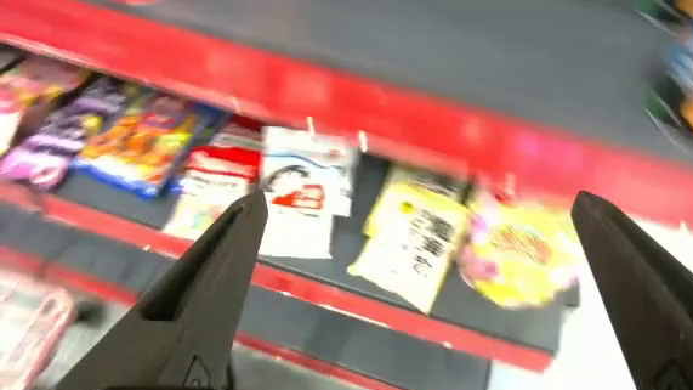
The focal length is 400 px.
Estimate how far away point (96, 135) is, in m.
0.689
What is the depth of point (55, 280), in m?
1.035
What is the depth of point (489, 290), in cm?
60.3
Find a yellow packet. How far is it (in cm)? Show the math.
Position in the image: (403, 261)
Edge pixels: (379, 225), (449, 262)
Apparent span = sqrt((449 - 379)^2 + (262 - 225)^2) = 79 px
Actual span: about 12.4 cm
Distance from the camera = focal length * actual span / apparent span = 400 * 12.4 / 79 = 62.8 cm
